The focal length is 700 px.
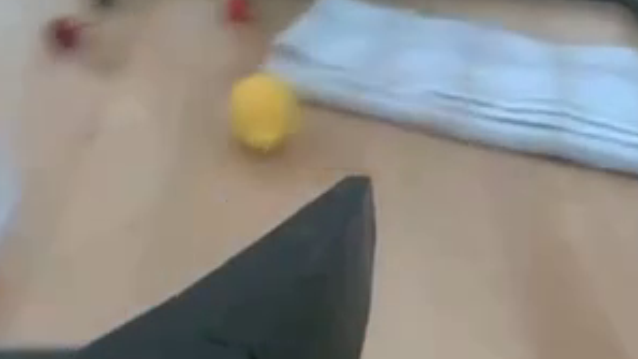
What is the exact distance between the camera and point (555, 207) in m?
0.421

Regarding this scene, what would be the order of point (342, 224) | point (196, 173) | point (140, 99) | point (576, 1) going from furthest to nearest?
point (576, 1) > point (140, 99) > point (196, 173) > point (342, 224)

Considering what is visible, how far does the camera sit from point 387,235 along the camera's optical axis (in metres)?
0.395

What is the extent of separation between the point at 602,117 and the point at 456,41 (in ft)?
0.464

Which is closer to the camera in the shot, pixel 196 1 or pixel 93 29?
pixel 93 29

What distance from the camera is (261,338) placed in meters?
0.068

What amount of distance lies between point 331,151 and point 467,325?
0.518 ft

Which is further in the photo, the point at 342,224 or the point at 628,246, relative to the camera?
the point at 628,246

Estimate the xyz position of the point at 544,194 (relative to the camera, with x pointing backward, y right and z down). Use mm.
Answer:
(-432, 144, 10)

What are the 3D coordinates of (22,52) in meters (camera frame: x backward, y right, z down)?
(-0.537, -0.213, -0.094)

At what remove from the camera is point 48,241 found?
0.380m

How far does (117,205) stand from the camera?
15.95 inches

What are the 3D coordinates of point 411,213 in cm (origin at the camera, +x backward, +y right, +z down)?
(-41.1, 5.5, 2.0)

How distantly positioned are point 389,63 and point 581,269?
21.9 centimetres

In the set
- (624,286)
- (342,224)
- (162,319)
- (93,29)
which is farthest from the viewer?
(93,29)

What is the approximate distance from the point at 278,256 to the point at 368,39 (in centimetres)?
48.6

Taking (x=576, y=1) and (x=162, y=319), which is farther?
(x=576, y=1)

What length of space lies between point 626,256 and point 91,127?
33.6cm

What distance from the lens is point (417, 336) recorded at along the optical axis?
33.9 cm

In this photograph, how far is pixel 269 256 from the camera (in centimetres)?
8.0

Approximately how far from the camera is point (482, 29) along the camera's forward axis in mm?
582

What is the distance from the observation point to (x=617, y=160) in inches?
17.68
